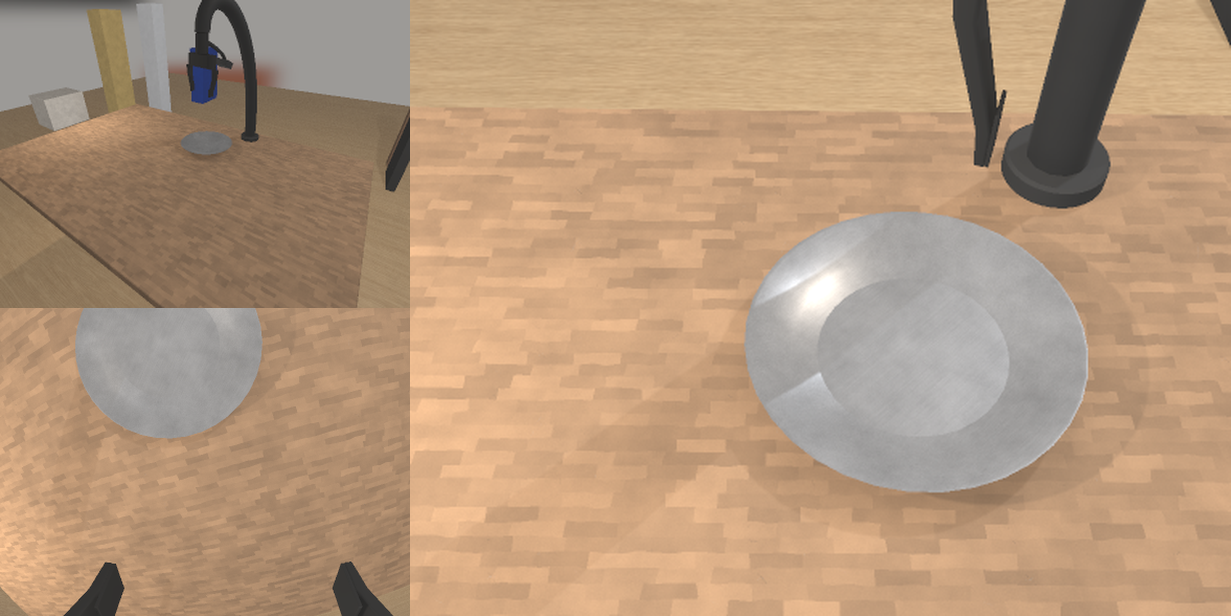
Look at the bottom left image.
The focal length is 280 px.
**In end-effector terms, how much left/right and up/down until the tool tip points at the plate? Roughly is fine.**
8 cm to the left; 10 cm up

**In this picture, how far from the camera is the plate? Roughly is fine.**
33 cm

